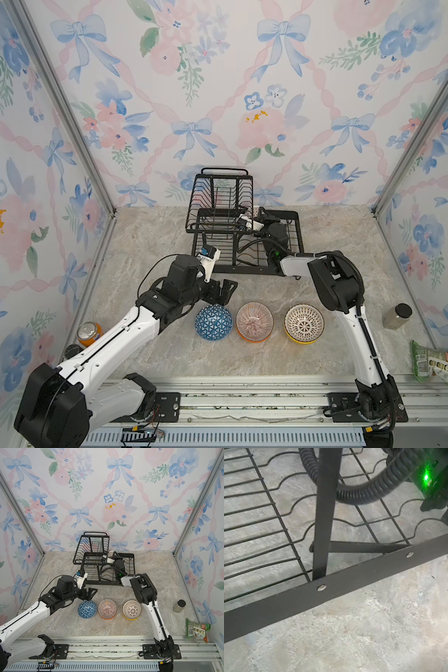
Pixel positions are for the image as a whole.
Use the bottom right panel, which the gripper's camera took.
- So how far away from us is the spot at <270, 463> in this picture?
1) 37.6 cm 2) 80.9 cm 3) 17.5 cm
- 1
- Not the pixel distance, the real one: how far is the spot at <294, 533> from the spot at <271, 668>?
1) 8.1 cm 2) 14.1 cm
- 2
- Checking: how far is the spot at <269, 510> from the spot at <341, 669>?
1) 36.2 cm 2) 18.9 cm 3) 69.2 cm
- 2
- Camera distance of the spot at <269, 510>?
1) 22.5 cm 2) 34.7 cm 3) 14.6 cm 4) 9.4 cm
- 2
